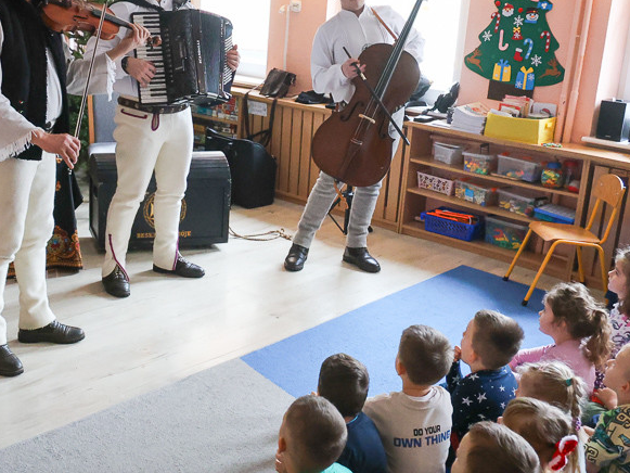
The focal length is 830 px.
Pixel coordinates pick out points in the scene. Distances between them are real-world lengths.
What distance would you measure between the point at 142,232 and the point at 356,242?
3.90 ft

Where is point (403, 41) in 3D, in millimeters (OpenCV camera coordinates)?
(425, -934, 4057)

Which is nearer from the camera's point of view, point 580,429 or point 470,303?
point 580,429

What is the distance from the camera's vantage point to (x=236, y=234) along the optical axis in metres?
5.07

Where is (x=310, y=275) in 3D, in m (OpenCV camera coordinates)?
(-0.02, 0.21, 4.46)

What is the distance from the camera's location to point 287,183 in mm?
6030

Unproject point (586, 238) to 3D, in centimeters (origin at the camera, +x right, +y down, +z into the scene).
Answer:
(138, 1, 431)

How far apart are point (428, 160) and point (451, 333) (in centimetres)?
179

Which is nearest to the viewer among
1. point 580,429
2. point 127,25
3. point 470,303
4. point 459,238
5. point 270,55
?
point 580,429

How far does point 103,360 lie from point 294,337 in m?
0.84

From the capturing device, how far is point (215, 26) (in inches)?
154

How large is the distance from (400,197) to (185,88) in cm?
206

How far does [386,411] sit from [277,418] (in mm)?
702

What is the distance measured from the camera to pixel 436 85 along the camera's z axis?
5.77 m

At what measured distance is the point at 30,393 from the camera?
2.96 m

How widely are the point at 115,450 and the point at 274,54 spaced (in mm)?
4170

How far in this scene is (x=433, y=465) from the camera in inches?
93.9

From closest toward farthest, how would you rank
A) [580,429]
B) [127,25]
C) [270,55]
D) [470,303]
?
[580,429], [127,25], [470,303], [270,55]

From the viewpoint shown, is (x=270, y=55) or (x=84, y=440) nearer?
(x=84, y=440)

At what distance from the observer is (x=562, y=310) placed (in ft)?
9.01

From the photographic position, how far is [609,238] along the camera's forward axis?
4.66m

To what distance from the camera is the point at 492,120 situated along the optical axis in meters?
4.93

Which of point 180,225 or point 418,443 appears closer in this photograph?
point 418,443
